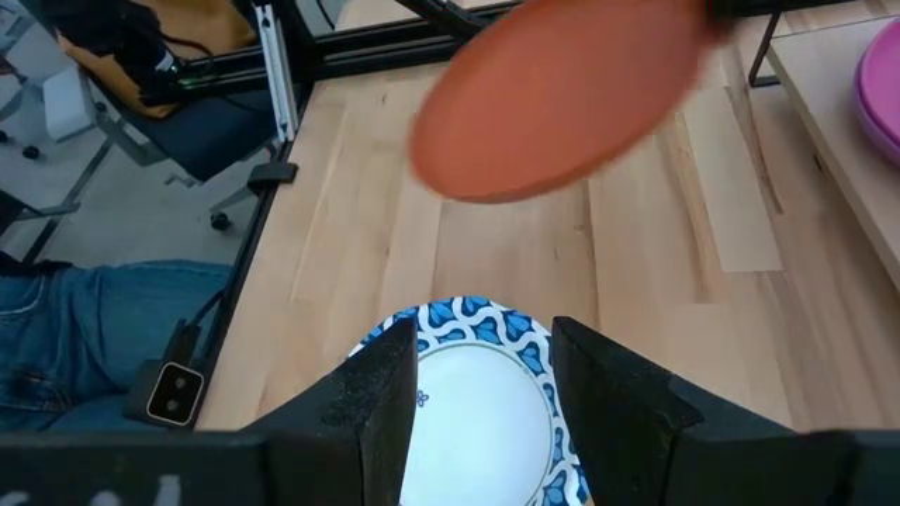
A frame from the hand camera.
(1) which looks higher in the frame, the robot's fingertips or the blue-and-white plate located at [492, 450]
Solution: The robot's fingertips are higher in the frame.
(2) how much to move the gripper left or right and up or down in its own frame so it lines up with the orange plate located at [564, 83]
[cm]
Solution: Shift 5.9 cm to the right and 5.7 cm up.
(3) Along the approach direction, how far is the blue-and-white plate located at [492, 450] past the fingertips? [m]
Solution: About 0.153 m, forward only.
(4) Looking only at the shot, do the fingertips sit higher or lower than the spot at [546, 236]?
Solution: The fingertips are lower in the shot.
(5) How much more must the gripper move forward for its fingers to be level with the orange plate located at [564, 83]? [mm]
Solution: 199 mm.
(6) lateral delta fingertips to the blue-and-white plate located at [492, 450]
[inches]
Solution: I'd say 0.8 in to the right.
